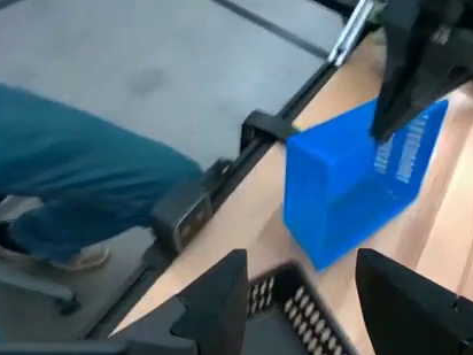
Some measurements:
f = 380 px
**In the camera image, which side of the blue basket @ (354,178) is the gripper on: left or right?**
Left.

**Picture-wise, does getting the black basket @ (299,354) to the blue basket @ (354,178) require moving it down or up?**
Up.

